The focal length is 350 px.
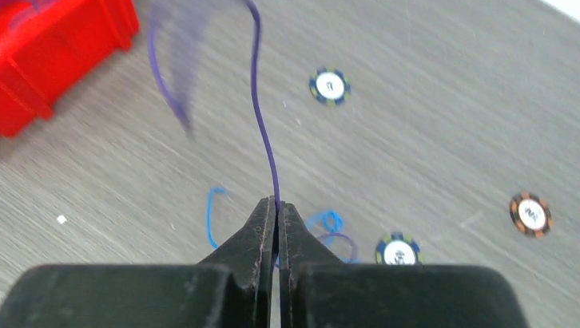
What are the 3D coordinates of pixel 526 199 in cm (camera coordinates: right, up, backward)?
(22.1, -3.3, -32.5)

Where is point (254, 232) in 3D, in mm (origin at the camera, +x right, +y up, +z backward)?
(-11, -21, -104)

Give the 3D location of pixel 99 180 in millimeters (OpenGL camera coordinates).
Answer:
(-151, -13, -269)

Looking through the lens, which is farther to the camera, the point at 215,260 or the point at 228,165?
the point at 228,165

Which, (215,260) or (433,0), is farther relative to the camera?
(433,0)

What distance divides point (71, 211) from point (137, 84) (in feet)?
0.396

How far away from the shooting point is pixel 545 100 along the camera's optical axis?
376mm

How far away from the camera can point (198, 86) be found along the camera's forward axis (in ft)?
1.023

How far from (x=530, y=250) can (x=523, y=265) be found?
0.016 meters

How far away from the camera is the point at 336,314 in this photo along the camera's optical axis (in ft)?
0.104

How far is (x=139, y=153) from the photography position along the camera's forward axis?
282mm

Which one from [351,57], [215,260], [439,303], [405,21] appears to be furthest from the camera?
[405,21]

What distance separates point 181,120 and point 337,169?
142mm

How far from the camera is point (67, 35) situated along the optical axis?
9.69 inches

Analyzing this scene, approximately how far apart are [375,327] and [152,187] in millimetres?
270

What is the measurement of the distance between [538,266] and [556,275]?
17mm

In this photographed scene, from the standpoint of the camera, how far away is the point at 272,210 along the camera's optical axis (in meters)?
0.129

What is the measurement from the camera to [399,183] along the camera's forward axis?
0.312 metres

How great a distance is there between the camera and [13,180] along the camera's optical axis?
0.258 metres

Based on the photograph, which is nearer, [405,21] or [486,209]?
[486,209]

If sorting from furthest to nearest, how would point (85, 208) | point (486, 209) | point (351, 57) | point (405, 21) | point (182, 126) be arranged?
point (405, 21) → point (351, 57) → point (486, 209) → point (182, 126) → point (85, 208)

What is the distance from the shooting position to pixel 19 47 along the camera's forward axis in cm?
21.6

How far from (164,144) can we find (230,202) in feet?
0.243
